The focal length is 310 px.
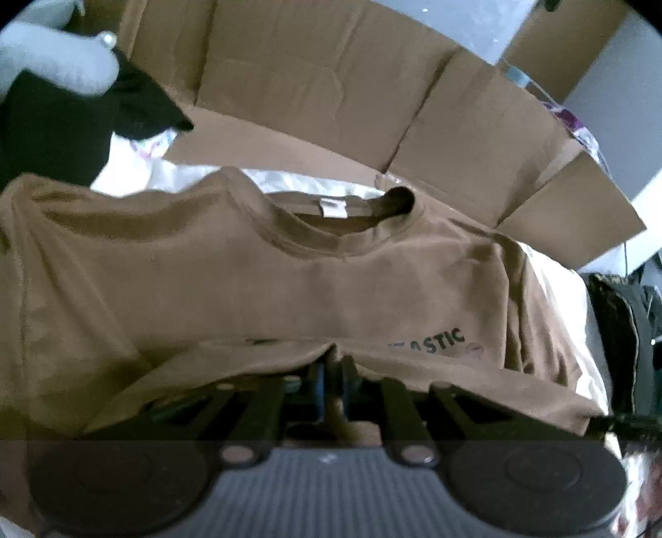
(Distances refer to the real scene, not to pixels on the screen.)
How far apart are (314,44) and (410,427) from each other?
0.389 metres

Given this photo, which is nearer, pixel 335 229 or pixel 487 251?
pixel 335 229

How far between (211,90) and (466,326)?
0.417 metres

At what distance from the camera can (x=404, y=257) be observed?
0.267 m

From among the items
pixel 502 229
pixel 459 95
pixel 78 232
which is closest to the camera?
pixel 78 232

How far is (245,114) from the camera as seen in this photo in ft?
1.174

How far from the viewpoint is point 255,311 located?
0.661 ft

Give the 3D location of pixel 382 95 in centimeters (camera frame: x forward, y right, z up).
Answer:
(32.8, 6.8, 25.0)

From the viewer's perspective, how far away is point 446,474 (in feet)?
0.165

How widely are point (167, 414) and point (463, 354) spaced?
0.727ft

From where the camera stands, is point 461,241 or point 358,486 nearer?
point 358,486

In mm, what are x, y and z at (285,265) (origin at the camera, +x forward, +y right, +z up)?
(226, -32, 20)

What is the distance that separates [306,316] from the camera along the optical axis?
21.5 cm

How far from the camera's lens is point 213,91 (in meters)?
0.327

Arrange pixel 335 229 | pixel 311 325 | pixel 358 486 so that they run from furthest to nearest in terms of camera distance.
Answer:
1. pixel 335 229
2. pixel 311 325
3. pixel 358 486

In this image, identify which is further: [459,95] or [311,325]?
[459,95]

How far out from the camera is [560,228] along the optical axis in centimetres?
41.7

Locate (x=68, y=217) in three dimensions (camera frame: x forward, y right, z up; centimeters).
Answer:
(13.4, -15.9, 4.6)

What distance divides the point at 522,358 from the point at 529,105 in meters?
0.332

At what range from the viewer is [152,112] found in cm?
24.4

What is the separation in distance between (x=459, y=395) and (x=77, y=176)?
237 mm

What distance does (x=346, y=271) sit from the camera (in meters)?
0.242

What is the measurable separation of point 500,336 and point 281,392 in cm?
23.1
